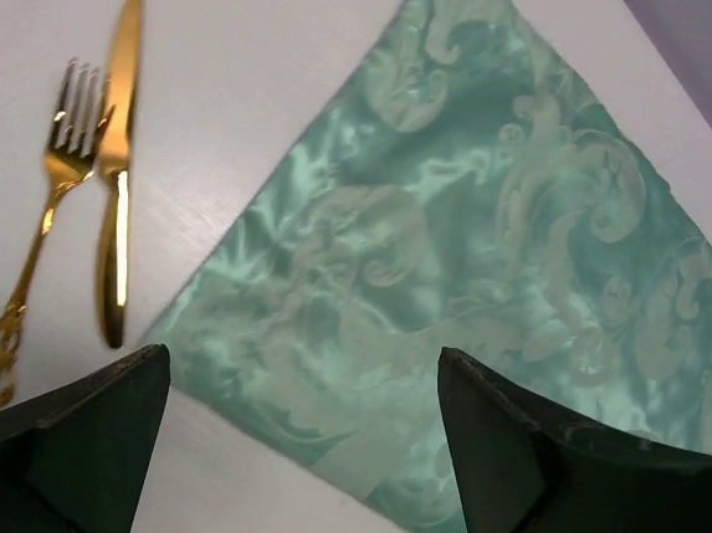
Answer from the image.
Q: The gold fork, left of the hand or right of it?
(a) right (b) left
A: (b)
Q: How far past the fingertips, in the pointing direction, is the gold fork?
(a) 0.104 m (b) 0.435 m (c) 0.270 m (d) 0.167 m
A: (d)
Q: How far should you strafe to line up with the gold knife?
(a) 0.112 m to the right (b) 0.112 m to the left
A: (b)
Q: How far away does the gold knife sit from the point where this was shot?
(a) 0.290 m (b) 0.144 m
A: (a)
